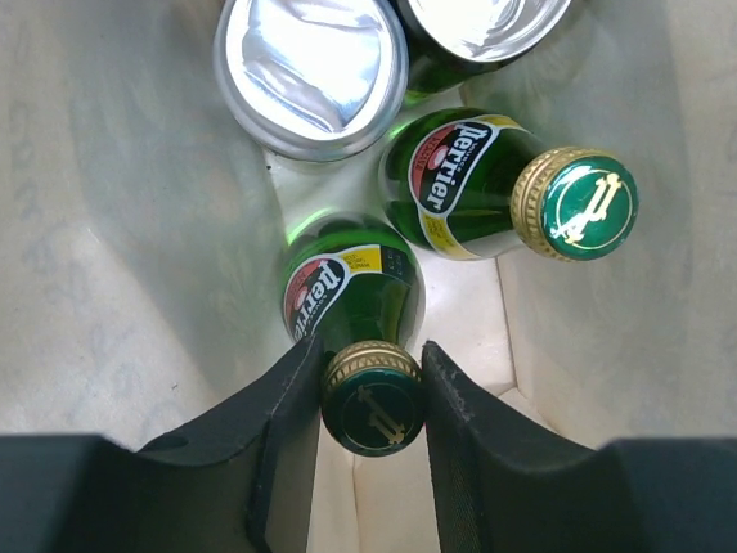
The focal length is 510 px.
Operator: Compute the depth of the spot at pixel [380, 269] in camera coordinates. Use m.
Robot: roughly 0.19 metres
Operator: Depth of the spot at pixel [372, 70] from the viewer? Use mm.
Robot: roughly 143 millimetres
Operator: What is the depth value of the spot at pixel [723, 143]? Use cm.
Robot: roughly 13 centimetres
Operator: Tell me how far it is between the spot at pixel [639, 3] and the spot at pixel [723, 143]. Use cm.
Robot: roughly 5 centimetres
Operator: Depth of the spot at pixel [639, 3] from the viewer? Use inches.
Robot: roughly 6 inches
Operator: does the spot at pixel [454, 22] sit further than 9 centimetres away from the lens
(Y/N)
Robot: Y
